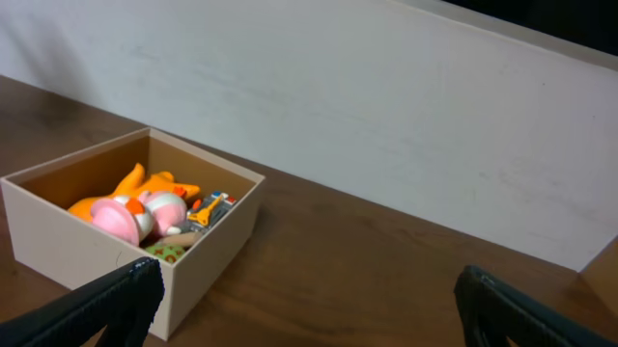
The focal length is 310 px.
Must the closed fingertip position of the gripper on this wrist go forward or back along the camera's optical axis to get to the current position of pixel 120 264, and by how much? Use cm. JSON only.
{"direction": "forward", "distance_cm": 17.1}

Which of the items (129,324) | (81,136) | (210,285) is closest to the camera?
(129,324)

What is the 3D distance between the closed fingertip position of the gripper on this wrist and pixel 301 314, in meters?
0.299

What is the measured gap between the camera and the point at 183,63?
0.601 m

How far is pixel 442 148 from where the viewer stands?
0.582 metres

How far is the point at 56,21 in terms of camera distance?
2.016 ft

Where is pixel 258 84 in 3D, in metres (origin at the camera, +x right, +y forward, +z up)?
(-0.090, 0.591, 0.166)

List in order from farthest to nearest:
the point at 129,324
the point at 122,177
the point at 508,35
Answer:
the point at 508,35 → the point at 122,177 → the point at 129,324

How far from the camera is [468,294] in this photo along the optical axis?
3.45 inches

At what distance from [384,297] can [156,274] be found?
1.264ft

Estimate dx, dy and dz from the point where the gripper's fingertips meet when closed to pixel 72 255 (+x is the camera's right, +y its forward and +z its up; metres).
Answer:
(-0.213, 0.189, -0.042)

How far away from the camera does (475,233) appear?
64.4cm

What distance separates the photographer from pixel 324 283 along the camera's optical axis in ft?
1.365

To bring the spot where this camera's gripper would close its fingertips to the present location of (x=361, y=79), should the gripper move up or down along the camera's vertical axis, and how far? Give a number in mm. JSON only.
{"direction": "up", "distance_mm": 199}

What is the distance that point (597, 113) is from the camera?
1.686 feet

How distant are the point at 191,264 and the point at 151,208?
100 mm

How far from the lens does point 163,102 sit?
64.3 centimetres

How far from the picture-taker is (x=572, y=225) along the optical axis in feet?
1.969

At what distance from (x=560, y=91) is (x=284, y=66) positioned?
466mm

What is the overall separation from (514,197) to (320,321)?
46.6cm

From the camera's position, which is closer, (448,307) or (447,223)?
(448,307)

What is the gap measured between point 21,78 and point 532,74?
1.013 metres

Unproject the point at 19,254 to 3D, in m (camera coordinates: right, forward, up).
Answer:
(-0.289, 0.314, -0.084)

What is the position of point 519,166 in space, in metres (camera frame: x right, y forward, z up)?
(0.391, 0.570, 0.011)

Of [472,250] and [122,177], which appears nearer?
[122,177]

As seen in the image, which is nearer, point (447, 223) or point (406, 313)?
point (406, 313)

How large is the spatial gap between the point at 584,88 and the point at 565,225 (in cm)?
26.4
